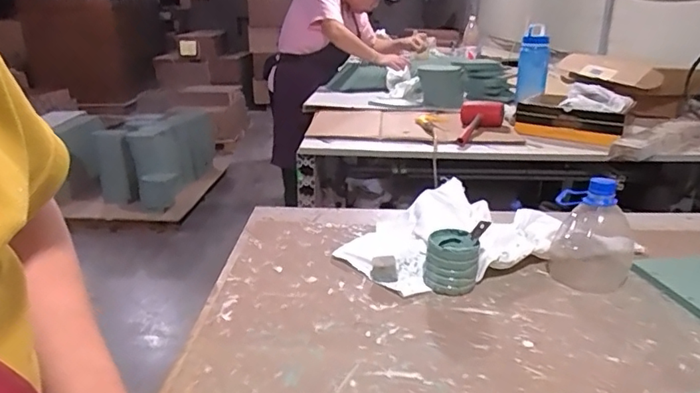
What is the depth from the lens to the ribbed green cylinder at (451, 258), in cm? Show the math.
Opposite edges: (451, 228), (451, 295)
Actual span parallel to the image plane ≈ 8.5 cm
Span in the image = 295 − 228 = 67 px
Focal length ≈ 520 px
Distance = focal length × actual span / span in the image = 520 × 8.5 / 67 = 66.0 cm
